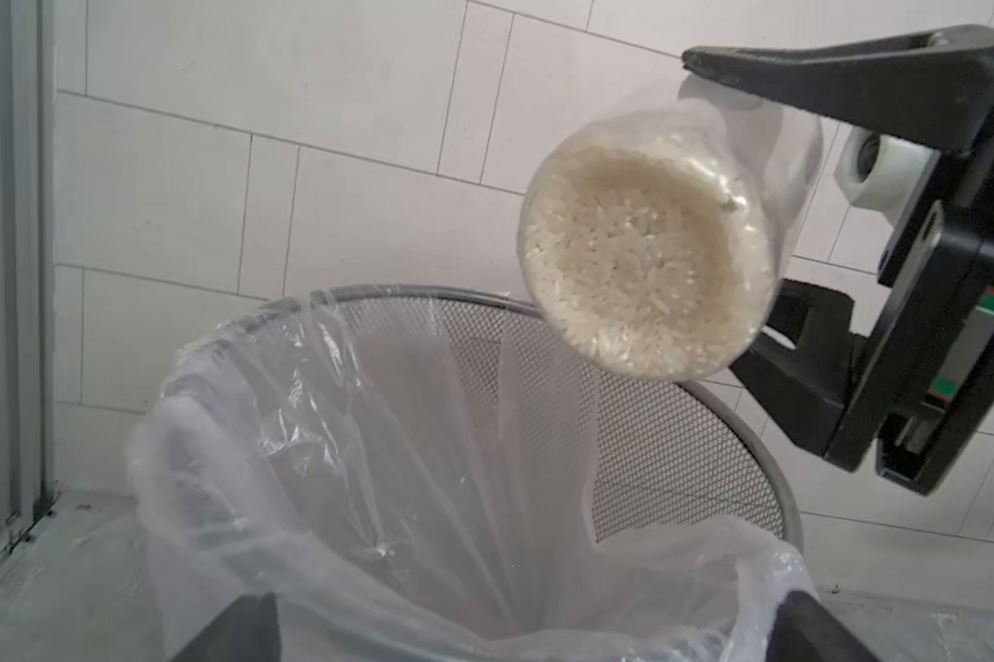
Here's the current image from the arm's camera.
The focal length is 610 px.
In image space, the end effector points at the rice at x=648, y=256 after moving up.
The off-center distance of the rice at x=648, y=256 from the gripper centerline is 1 in right.
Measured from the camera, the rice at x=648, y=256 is 6 in away.
